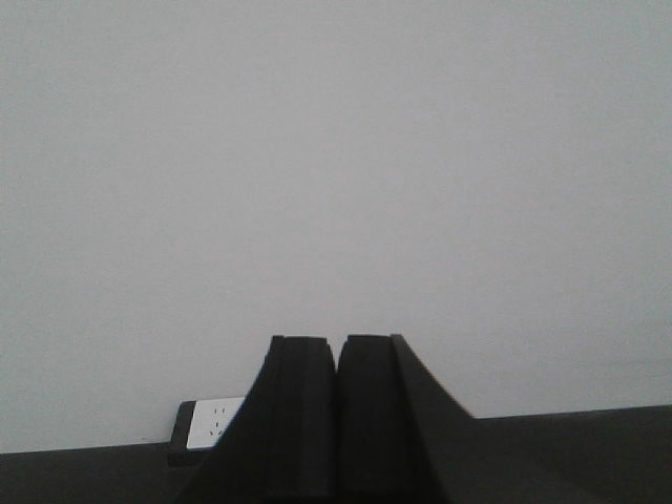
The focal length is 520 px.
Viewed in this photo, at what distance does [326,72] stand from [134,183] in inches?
14.42

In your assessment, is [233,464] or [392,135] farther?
[392,135]

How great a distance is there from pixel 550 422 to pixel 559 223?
32.1 centimetres

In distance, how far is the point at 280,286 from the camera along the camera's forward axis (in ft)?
2.870

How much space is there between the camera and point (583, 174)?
2.820 ft

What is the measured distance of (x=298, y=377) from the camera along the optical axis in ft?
0.319

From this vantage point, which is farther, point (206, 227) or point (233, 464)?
point (206, 227)

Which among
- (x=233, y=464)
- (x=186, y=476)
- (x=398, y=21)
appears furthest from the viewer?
(x=398, y=21)

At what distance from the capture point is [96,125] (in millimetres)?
839

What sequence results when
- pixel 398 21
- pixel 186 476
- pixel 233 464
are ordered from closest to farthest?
pixel 233 464 < pixel 186 476 < pixel 398 21

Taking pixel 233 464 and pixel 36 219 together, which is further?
pixel 36 219

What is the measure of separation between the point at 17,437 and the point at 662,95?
48.19 inches

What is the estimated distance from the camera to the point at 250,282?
0.875 meters

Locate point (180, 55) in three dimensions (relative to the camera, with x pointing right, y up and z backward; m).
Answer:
(-0.243, 0.284, -0.807)

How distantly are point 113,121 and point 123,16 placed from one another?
163mm

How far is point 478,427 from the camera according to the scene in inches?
3.26

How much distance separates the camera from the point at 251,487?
0.071m

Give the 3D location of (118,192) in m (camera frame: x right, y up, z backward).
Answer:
(-0.365, 0.075, -0.870)

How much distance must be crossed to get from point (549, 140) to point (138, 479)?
0.828 metres

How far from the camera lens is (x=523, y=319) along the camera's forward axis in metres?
0.875

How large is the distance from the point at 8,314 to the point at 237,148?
18.82 inches

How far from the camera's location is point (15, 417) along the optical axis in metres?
0.891

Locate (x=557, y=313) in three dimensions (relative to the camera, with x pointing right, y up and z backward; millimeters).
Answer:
(370, -127, -874)
